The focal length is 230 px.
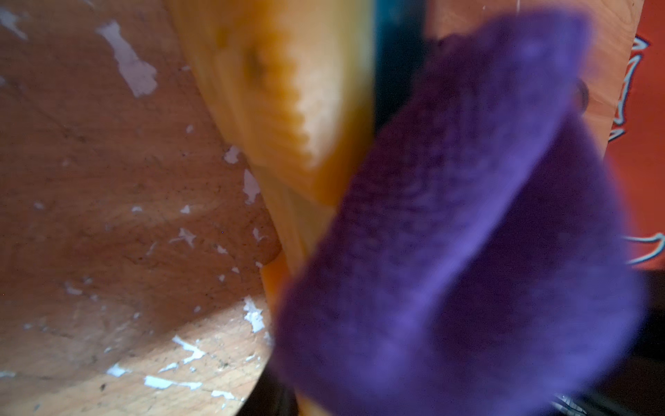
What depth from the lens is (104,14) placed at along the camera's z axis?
0.232 feet

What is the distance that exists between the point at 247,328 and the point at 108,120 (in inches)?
3.76

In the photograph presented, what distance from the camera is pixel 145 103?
79mm

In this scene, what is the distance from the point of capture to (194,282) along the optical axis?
0.10 metres

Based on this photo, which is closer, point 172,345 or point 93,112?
point 93,112

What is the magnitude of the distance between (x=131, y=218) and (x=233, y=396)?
0.09 m

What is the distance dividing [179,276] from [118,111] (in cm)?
5.9

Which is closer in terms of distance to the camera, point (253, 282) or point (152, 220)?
point (152, 220)

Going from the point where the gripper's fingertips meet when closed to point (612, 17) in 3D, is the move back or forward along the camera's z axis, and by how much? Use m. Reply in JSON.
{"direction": "forward", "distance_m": 0.209}

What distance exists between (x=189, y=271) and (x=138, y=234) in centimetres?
2.2

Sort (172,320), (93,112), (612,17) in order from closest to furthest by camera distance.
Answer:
(93,112), (172,320), (612,17)

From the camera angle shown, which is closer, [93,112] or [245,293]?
[93,112]

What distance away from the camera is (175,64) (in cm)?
8.1

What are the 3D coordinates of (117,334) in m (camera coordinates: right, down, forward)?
(-0.082, 0.047, 0.087)

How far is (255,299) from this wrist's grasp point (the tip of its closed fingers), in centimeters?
4.3

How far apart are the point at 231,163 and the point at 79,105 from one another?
0.149ft

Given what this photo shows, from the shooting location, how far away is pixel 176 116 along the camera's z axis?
84mm

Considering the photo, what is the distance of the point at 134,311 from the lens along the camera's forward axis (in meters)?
0.09

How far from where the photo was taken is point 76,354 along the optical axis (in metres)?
0.08

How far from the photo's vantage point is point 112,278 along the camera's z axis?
0.08m

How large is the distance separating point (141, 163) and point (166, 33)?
0.139 feet

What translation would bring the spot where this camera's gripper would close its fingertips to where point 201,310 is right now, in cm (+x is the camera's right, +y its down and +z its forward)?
(-5.9, -0.6, 0.5)

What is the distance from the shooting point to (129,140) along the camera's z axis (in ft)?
0.26

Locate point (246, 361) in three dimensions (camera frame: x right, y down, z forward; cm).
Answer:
(-4.5, 7.5, 11.6)

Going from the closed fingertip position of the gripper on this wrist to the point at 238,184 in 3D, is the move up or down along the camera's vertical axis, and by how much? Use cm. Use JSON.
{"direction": "up", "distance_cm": 5.7}

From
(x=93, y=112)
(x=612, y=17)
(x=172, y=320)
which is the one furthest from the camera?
(x=612, y=17)

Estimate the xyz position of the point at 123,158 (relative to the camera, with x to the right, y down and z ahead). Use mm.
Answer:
(-72, -14, 79)
